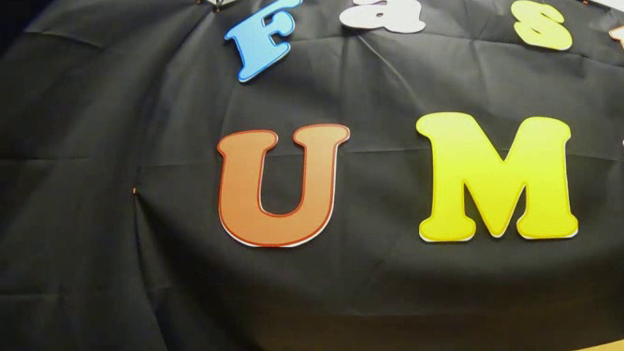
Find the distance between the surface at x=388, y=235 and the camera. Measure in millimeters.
554
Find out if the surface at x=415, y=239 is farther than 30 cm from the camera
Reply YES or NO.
YES
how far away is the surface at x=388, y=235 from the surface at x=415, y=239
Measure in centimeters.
5.4
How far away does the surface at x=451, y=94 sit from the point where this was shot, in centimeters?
59.8
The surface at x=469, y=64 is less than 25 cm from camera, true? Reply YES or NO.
NO
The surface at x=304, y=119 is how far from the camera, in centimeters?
70.2
